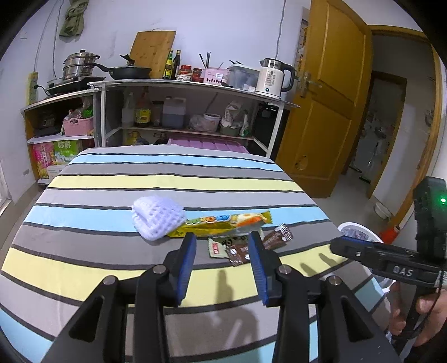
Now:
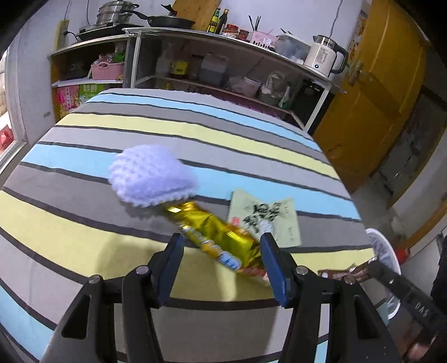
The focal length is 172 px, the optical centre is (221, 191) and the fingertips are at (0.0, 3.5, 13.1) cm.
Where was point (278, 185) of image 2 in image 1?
[245, 210]
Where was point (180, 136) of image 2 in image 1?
[158, 187]
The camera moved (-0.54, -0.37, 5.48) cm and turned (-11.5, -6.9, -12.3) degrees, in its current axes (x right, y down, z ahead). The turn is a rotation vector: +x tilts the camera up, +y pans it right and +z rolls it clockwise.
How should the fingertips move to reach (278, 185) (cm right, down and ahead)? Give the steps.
Same point in image 1: (245, 210)
Lens distortion: too large to triangulate
Depth ≈ 22.6 cm
Right of the camera ≈ 7.9 cm
Down from the camera ≈ -0.9 cm
Offset = (right, down, depth) − fingertips = (7.9, -0.9, 22.6) − (0.0, 3.5, 13.1) = (7.9, -4.4, 9.5) cm
Between the fingers? no
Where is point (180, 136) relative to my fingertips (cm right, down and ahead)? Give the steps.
Same point in image 1: (158, 187)
Lens distortion: small
Corrected for the turn = (158, 187) rotated by (11.5, 6.9, 12.3) degrees = (185, 142)
Disparity in y = 142 − 136 = 6 px, too small to triangulate
Depth ≈ 23.8 cm
Right of the camera ≈ -6.0 cm
Down from the camera ≈ -8.1 cm
Offset = (right, down, depth) − fingertips = (-6.0, -8.1, 23.8) − (0.0, 3.5, 13.1) = (-6.0, -11.6, 10.7) cm
Between the fingers? no
